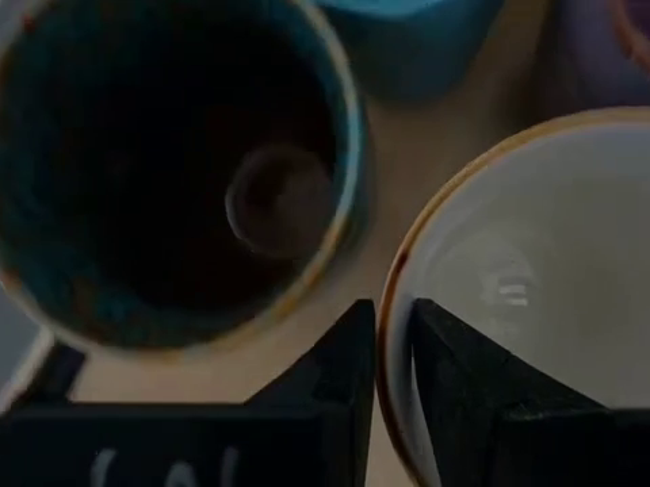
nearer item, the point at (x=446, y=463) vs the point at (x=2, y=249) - The point at (x=446, y=463)
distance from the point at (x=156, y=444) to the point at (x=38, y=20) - 120 mm
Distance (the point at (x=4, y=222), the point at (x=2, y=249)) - 8 mm
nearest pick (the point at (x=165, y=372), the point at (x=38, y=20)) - The point at (x=38, y=20)
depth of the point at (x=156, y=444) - 36 mm
